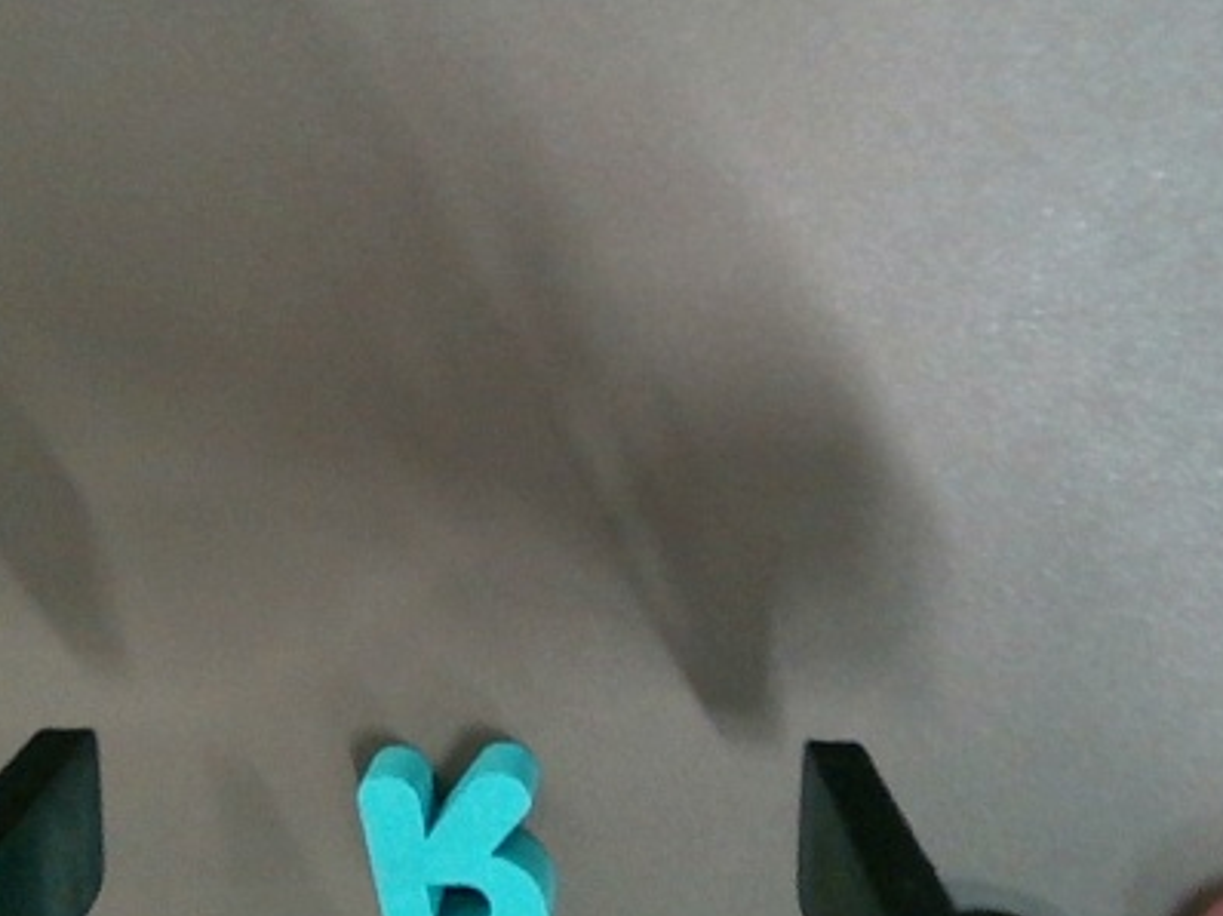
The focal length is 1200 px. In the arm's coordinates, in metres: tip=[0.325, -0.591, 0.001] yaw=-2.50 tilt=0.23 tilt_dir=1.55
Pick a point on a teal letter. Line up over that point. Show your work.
Teal letter: at (453, 859)
Going straight down, the gripper lands at: (462, 775)
Error right in the image ≈ -0.002 m
Error up in the image ≈ -0.014 m
Image right, in the arm's axes = (cos(yaw), sin(yaw)) = (cos(-2.50), sin(-2.50)) = (-0.801, -0.598)
Image up, in the arm's axes = (-sin(yaw), cos(yaw)) = (0.598, -0.801)
Move = error right * image right + error up * image up = -0.002 * (-0.801, -0.598) + (-0.014) * (0.598, -0.801) = (-0.007, 0.012) m
New position = tip + move = (0.325, -0.591) + (-0.007, 0.012) = (0.318, -0.579) m
Distance to move = sqrt((-0.007)^2 + 0.012^2) = 0.014 m
Lined up before moving (within 0.02 m)? 0.014 < 0.02, so yes
